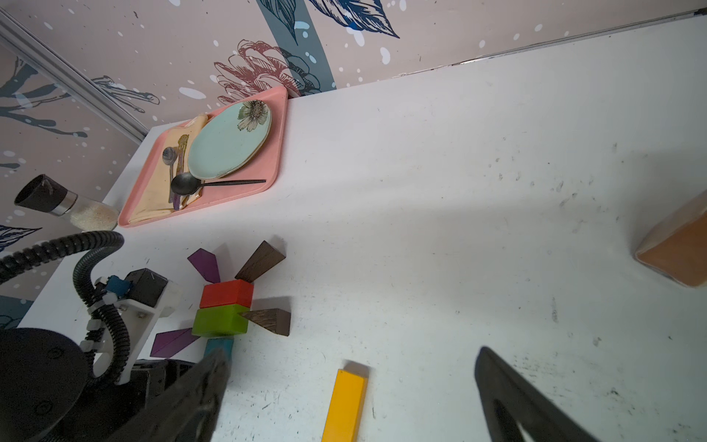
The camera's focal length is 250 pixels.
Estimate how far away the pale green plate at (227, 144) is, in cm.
48.3
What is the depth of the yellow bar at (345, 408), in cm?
23.5
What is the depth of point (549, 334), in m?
0.223
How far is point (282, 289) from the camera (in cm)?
33.3
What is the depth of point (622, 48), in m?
0.332
